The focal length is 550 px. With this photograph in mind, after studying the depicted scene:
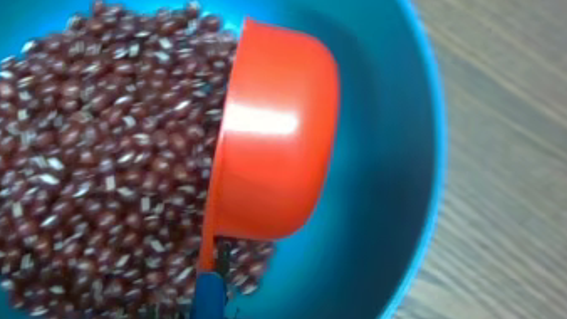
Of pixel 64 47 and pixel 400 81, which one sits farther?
pixel 64 47

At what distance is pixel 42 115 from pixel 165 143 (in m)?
0.043

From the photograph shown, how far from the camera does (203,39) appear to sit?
0.208 m

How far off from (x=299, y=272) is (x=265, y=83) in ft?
0.269

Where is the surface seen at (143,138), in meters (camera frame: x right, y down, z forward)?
(-0.049, -0.007, 0.185)

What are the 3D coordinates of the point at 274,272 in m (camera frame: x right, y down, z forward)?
(-0.004, 0.041, 0.198)

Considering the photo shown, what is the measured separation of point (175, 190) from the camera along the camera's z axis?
7.35 inches

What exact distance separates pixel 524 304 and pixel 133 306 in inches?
6.86

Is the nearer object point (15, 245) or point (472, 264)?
point (15, 245)

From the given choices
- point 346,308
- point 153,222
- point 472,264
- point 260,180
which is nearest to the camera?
point 260,180

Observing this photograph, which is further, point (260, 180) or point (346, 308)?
point (346, 308)

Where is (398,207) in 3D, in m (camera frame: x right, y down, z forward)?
(0.032, 0.014, 0.162)

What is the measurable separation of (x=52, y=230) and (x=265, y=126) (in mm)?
88

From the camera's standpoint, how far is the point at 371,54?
0.176 m

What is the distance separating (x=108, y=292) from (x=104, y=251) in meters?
0.014

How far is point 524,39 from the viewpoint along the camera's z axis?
0.931 ft

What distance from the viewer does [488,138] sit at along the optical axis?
270 millimetres

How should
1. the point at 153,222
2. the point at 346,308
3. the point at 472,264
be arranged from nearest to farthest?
the point at 346,308 < the point at 153,222 < the point at 472,264

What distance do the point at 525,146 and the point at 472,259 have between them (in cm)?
6.1

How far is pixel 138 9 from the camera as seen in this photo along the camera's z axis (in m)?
0.208

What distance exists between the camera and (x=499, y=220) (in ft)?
0.861

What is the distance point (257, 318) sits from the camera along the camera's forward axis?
18.7 centimetres

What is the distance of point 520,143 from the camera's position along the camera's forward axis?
272 mm
